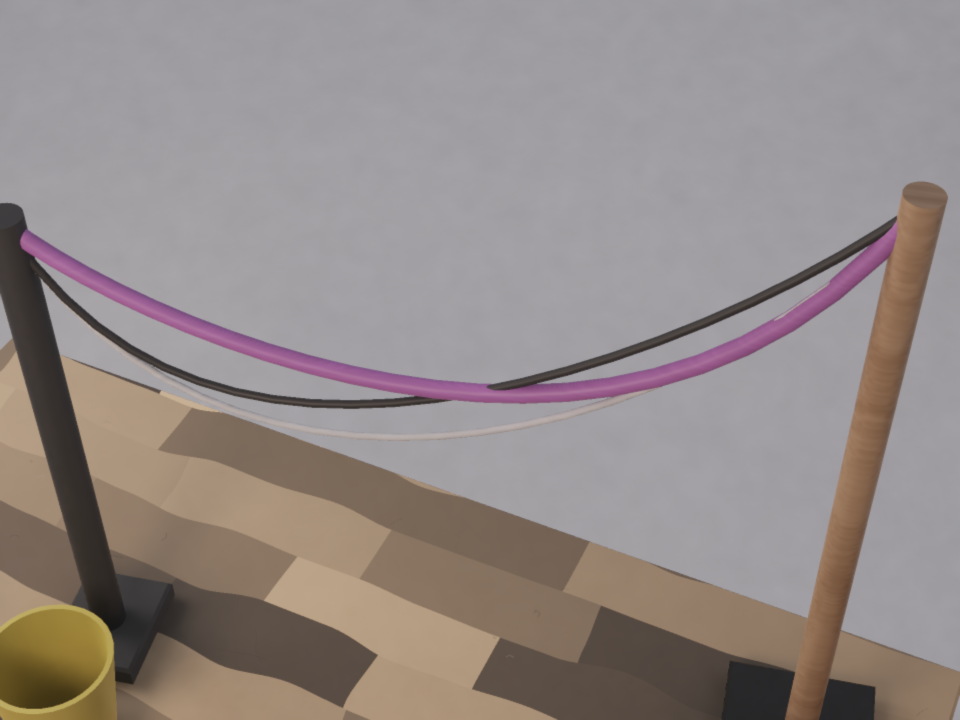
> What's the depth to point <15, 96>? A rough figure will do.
2.8 m
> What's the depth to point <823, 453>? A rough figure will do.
2.1 m
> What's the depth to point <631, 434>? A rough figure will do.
2.2 m
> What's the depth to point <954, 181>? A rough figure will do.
2.6 m
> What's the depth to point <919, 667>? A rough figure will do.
1.0 m
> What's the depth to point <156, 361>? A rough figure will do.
0.8 m
